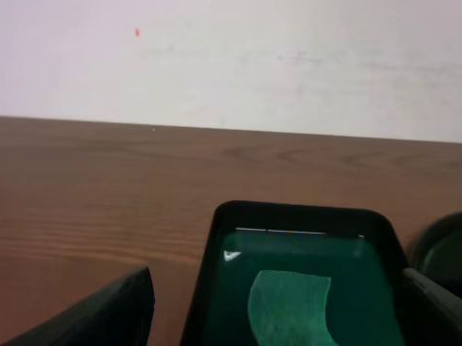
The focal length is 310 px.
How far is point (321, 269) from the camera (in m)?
0.321
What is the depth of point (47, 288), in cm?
27.7
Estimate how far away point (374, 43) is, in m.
0.543
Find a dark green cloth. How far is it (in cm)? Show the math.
Location: (288, 294)
Opposite edges: (248, 308), (324, 308)
Size in pixels = 324 - 248 = 76 px
Real size ≈ 6.1 cm
Depth = focal length * real size / size in pixels = 310 * 6.1 / 76 = 24.9 cm
